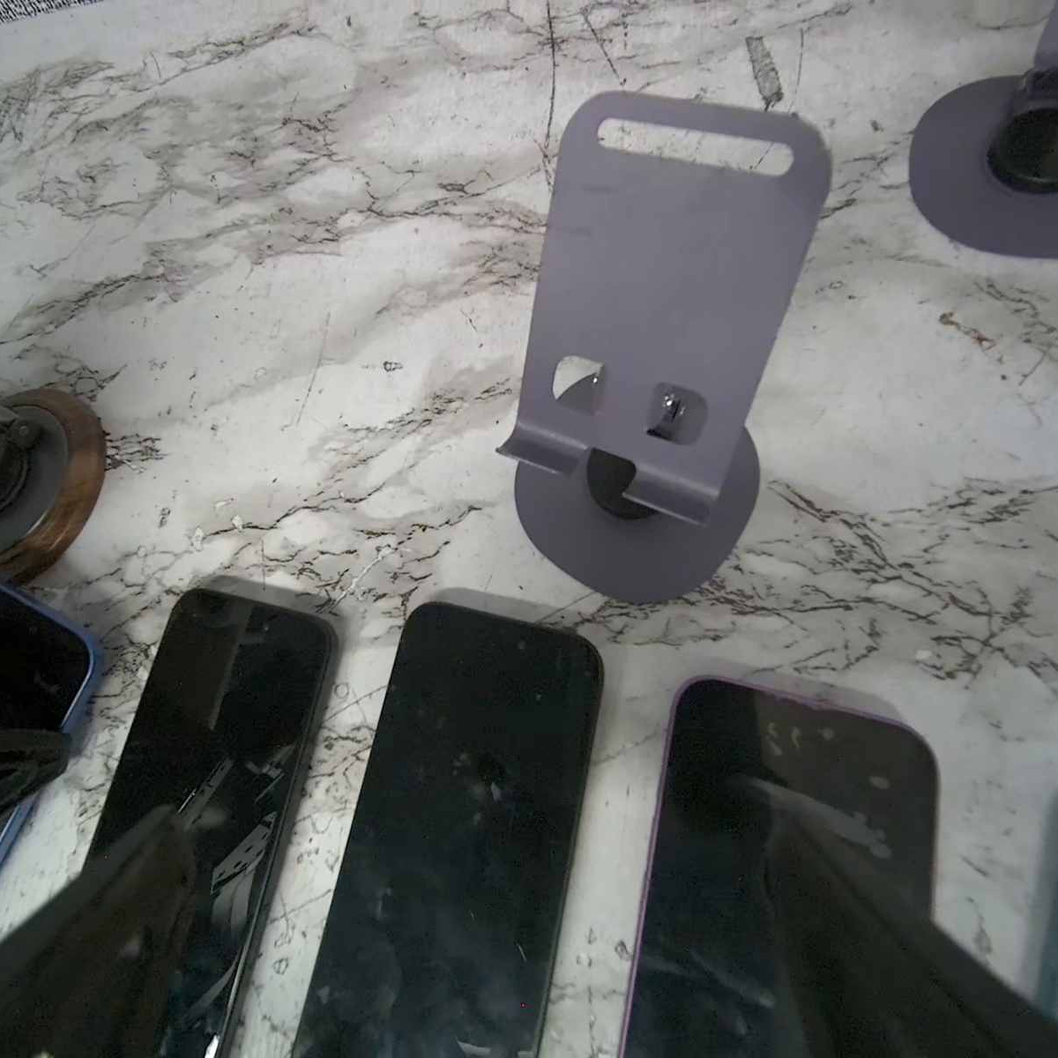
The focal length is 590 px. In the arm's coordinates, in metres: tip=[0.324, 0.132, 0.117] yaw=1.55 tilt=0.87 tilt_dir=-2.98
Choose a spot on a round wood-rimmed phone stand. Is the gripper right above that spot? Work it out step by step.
Round wood-rimmed phone stand: pixel (11, 498)
Going straight down, the gripper lands at: (553, 818)
Gap right in the picture ≈ -0.239 m
Gap up in the picture ≈ 0.116 m
Picture right, in the arm's axes = (cos(yaw), sin(yaw)) = (cos(1.55), sin(1.55)) = (0.021, 1.000)
Picture up, in the arm's axes = (-sin(yaw), cos(yaw)) = (-1.000, 0.021)
Move = gap right × picture right + gap up × picture up = -0.239 × (0.021, 1.000) + 0.116 × (-1.000, 0.021) = (-0.121, -0.237) m
New position = tip + move = (0.324, 0.132) + (-0.121, -0.237) = (0.203, -0.105) m
Length of the move = √((-0.121)² + (-0.237)²) = 0.266 m
Lined up (within 0.02 m)? 0.266 ≥ 0.02, so no
